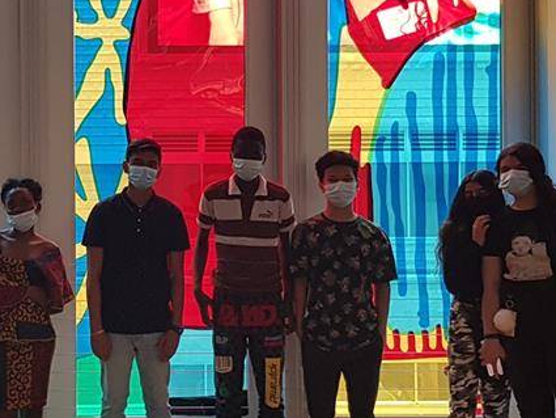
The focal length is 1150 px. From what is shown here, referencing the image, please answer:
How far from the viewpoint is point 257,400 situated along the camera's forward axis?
545cm

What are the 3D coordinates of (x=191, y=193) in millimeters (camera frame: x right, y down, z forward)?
(-422, -77, 5637)

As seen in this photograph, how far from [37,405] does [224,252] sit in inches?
41.6

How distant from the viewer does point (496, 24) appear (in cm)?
592

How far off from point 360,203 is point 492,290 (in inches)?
45.0

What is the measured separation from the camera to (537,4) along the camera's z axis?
5.90 m

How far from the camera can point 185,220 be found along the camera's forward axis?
218 inches

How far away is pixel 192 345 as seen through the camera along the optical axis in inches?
221

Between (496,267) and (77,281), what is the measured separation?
195 centimetres

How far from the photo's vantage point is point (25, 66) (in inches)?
212

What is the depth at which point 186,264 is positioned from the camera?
5769 mm

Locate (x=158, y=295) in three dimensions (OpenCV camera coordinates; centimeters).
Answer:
(-52, 38, 501)

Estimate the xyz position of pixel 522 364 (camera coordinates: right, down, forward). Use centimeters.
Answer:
(93, 60, 475)

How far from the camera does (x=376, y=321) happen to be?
515cm

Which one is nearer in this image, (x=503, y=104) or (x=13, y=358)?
(x=13, y=358)

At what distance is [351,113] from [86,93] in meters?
1.29

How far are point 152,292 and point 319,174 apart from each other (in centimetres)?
90

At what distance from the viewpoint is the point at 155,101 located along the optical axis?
18.4ft

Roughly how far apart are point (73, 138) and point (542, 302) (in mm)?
2250
